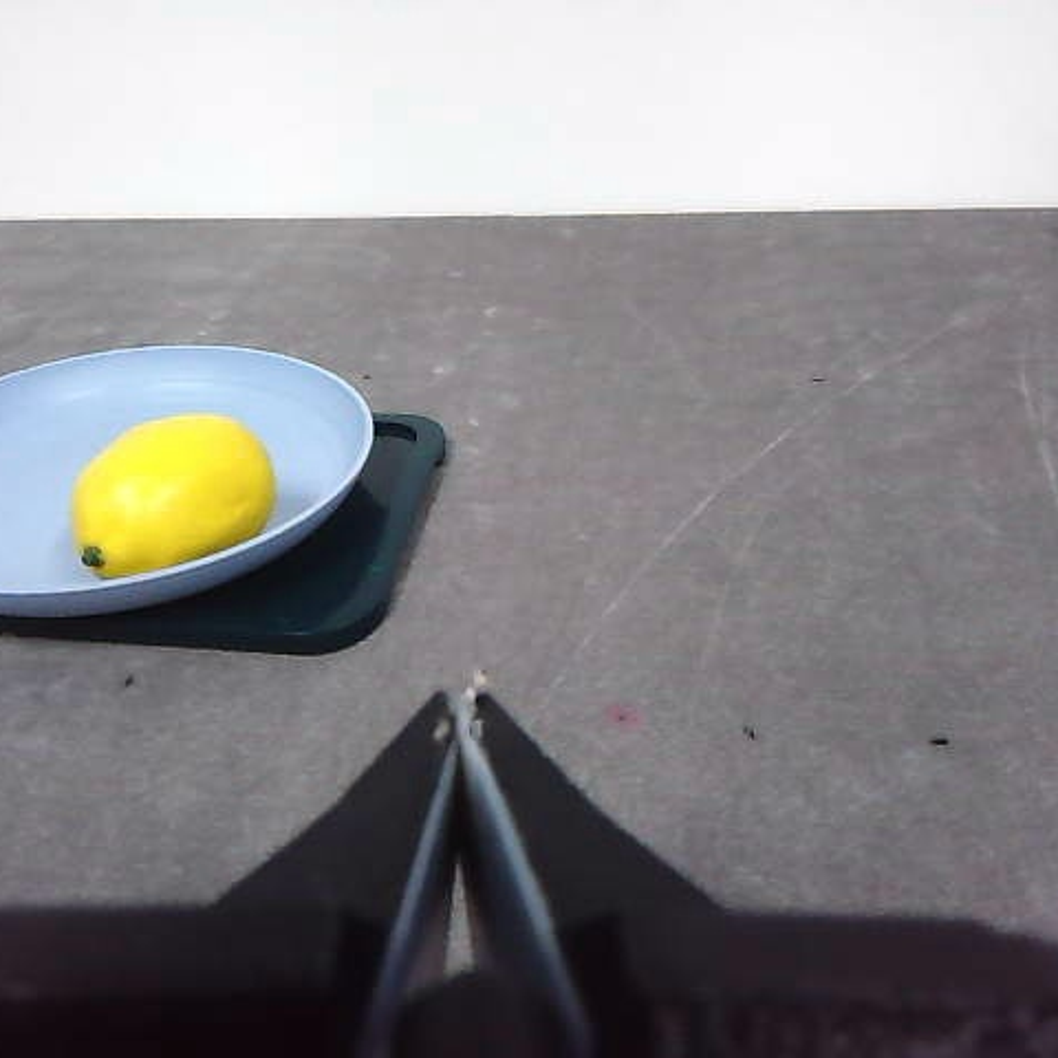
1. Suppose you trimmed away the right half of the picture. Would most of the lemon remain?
Yes.
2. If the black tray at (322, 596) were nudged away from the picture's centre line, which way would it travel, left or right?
Left.
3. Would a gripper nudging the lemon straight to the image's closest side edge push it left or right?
Left.
